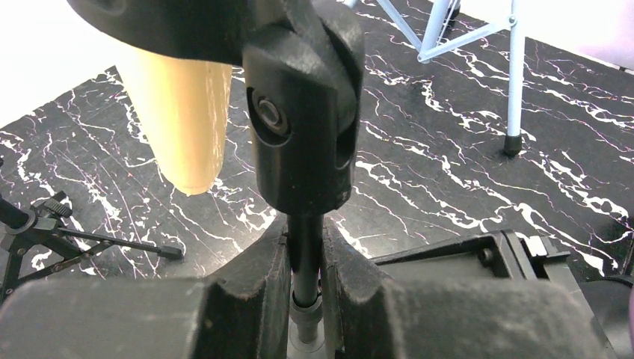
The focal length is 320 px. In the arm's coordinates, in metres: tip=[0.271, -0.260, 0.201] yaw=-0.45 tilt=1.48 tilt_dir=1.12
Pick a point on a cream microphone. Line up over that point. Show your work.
Cream microphone: pixel (177, 87)
Where the gripper would land: (305, 220)
Gap right in the image ≈ -0.034 m
Gap up in the image ≈ -0.001 m
Image right, in the arm's axes = (cos(yaw), sin(yaw)) = (cos(-0.45), sin(-0.45)) = (0.900, -0.435)
Image up, in the arm's axes = (-sin(yaw), cos(yaw)) = (0.435, 0.900)
Move = gap right * image right + gap up * image up = -0.034 * (0.900, -0.435) + (-0.001) * (0.435, 0.900) = (-0.031, 0.014) m
Goal = tip + move = (0.271, -0.260) + (-0.031, 0.014) = (0.240, -0.246) m
Distance to move = sqrt((-0.031)^2 + 0.014^2) = 0.034 m
Lined up before moving (within 0.02 m)? 0.034 >= 0.02, so no
